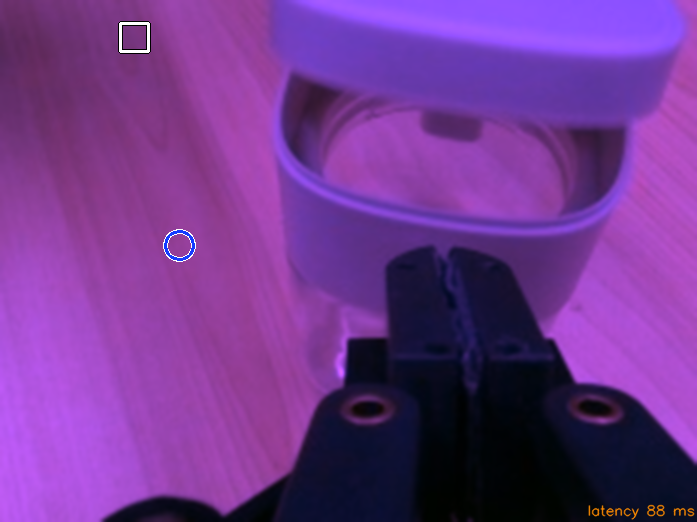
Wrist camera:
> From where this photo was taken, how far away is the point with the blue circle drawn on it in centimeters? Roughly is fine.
25 centimeters
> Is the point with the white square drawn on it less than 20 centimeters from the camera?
no
